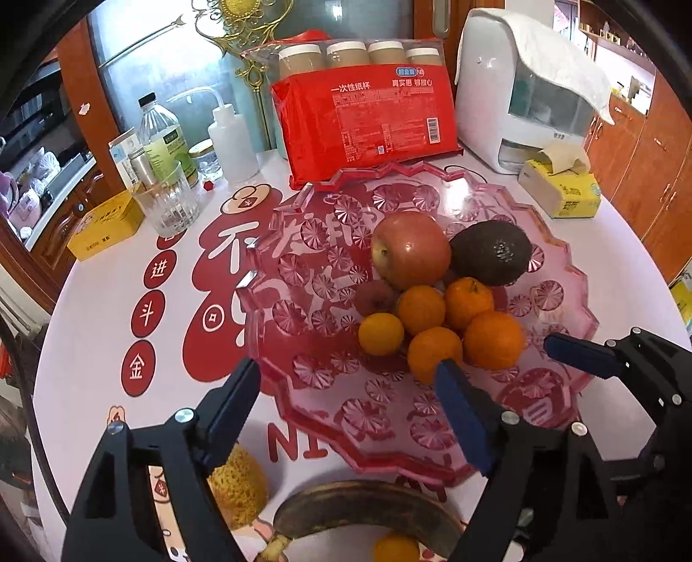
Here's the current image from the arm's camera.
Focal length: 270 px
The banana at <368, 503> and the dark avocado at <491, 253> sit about 19.8 cm from each other.
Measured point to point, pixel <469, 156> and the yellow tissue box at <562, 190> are 18.5 cm apart.
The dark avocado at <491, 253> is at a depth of 18.7 cm.
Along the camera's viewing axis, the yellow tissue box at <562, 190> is 26.4 cm out.
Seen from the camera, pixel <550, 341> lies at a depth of 12.8 cm.
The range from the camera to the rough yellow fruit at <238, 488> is 11.4 cm.
